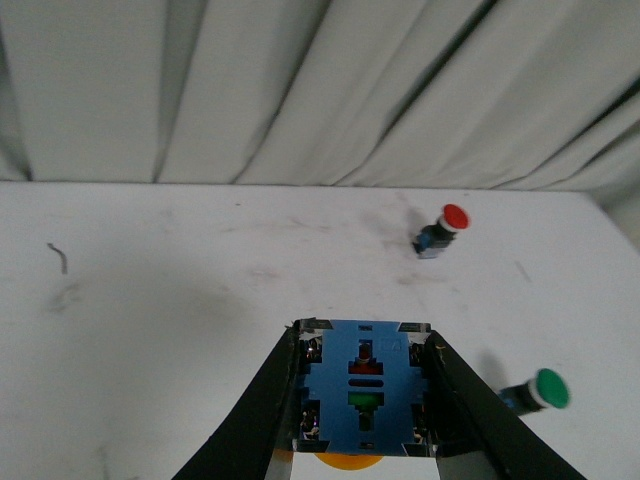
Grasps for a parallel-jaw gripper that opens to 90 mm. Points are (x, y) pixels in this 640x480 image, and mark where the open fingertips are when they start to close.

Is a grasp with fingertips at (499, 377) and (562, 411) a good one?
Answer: Yes

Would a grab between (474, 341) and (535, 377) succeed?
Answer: No

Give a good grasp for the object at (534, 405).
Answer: [[515, 368], [548, 427]]

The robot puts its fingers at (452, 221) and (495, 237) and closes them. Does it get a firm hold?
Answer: No

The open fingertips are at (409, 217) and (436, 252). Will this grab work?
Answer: No

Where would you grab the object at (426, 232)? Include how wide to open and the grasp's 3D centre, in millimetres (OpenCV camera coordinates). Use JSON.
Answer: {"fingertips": [[425, 213], [460, 245]], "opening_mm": 58, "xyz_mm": [151, -19, 494]}

